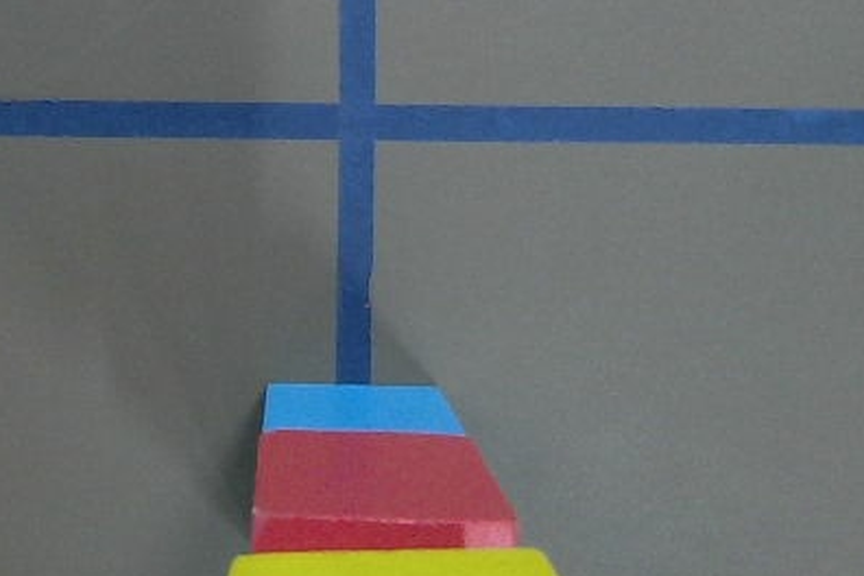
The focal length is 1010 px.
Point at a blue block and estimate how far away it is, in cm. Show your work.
Pixel: (297, 406)
Edges: (267, 406), (452, 411)
Size in the image = √((452 - 267)² + (411 - 406)²) = 185 px
Real size ≈ 4.8 cm
Depth = focal length · real size / size in the image = 1010 · 4.8 / 185 = 26.2 cm
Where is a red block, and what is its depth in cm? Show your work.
Pixel: (352, 489)
Edges: (256, 490), (500, 490)
Size in the image = 500 - 256 = 244 px
Real size ≈ 5.0 cm
Depth = focal length · real size / size in the image = 1010 · 5.0 / 244 = 20.7 cm
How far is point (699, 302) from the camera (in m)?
0.286
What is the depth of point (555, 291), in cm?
28.4
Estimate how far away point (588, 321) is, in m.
0.285
